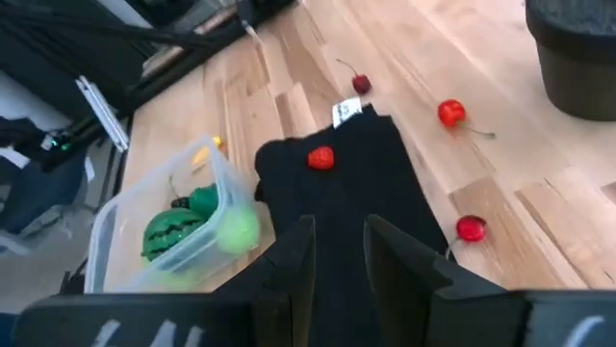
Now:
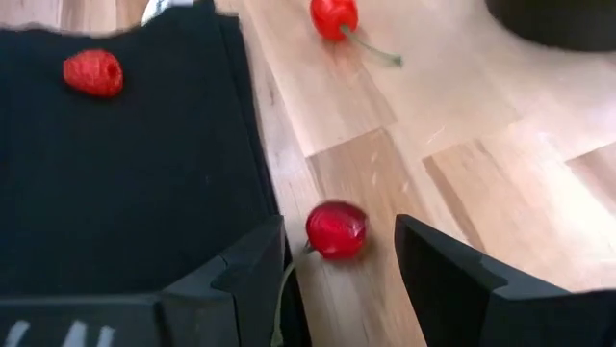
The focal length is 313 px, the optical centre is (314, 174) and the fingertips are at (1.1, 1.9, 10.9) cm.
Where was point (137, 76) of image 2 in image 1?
[340, 156]
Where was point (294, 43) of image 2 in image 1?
[427, 129]
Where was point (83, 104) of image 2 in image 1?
[318, 174]
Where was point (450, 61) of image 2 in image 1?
[526, 133]
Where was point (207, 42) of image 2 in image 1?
[377, 134]
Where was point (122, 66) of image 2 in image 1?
[333, 152]
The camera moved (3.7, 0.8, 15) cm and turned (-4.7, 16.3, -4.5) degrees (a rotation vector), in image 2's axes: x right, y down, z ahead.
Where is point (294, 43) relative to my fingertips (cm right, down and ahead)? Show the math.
In image 1: (427, 129)
Lens distortion: small
Corrected for the turn = (427, 129) rotated by (4.7, -16.3, 4.5) degrees = (338, 111)
Parallax in y = 111 − 43 = 68 px
Pixels from centre = 111 − 174 = -63 px
Depth = (focal length × move down − pixels from centre × move ahead) ÷ parallax = (313 × 0.8 − (-63) × 15) ÷ 68 = (250.4 − (-945)) ÷ 68 = 1195.4 ÷ 68 = 17.6 cm
Right of the camera = (x − centre x) × depth ÷ focal length = (294 − 314) × 17.6 ÷ 313 = -1.1 cm
Down from the camera = (y − centre y) × depth ÷ focal length = (43 − 174) × 17.6 ÷ 313 = -7.4 cm
From the fingertips = (right, down, depth) − fingertips = (-1.1, -7.4, 17.6) − (1.1, 1.9, 10.9) = (-2.2, -9.3, 6.7) cm
Would closing now pinch that exact spot? no
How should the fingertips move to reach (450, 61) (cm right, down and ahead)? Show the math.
In image 1: (526, 133)
Lens distortion: small
Corrected for the turn = (526, 133) rotated by (4.7, -16.3, 4.5) degrees = (419, 125)
Parallax in y = 125 − 61 = 64 px
Pixels from centre = 125 − 174 = -49 px
Depth = (focal length × move down − pixels from centre × move ahead) ÷ parallax = (313 × 0.8 − (-49) × 15) ÷ 64 = (250.4 − (-735)) ÷ 64 = 985.4 ÷ 64 = 15.4 cm
Right of the camera = (x − centre x) × depth ÷ focal length = (450 − 314) × 15.4 ÷ 313 = 6.7 cm
Down from the camera = (y − centre y) × depth ÷ focal length = (61 − 174) × 15.4 ÷ 313 = -5.6 cm
From the fingertips = (right, down, depth) − fingertips = (6.7, -5.6, 15.4) − (1.1, 1.9, 10.9) = (5.6, -7.5, 4.5) cm
Would closing now pinch that exact spot? no
